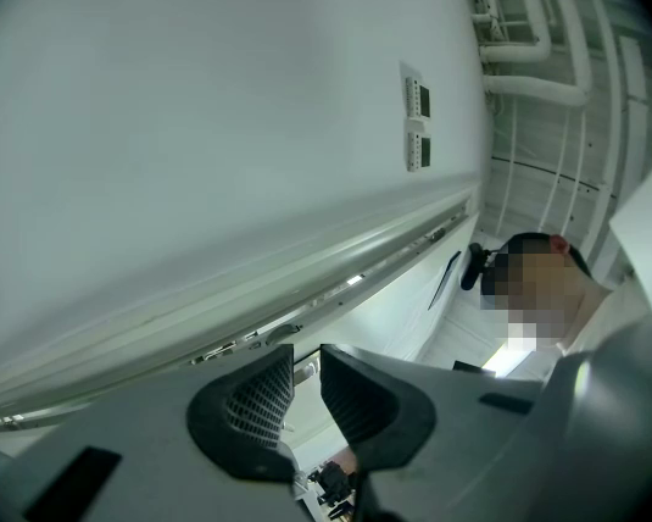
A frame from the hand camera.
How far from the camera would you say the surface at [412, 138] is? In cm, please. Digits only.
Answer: 32.0
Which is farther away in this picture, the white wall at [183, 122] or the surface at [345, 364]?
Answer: white wall at [183, 122]
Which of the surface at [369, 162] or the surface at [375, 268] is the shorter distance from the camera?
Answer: surface at [369, 162]
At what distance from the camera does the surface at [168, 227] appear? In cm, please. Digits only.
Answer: 14.4
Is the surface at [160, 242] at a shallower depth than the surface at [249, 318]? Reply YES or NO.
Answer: YES.
